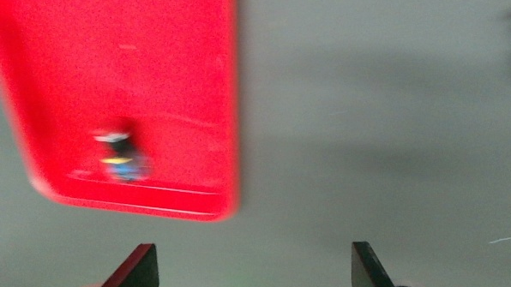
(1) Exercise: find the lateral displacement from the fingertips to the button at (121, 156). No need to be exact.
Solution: 179 mm to the left.
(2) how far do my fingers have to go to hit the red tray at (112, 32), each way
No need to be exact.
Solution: 170 mm to the left, then 161 mm up, then 211 mm forward.
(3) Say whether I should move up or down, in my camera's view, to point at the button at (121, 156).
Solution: Up.
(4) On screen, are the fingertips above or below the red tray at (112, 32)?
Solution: Below.
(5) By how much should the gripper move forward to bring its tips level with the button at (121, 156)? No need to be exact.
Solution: 239 mm.
